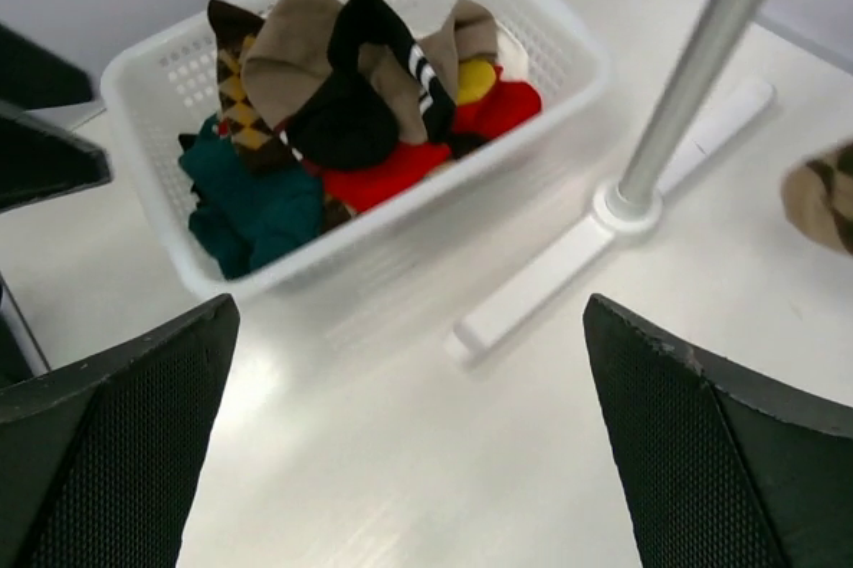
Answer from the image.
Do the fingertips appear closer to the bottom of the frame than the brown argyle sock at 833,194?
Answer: yes
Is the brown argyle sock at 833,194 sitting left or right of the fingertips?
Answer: right
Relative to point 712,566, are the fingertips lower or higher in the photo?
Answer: higher
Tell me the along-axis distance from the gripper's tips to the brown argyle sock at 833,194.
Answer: ~14.8 cm
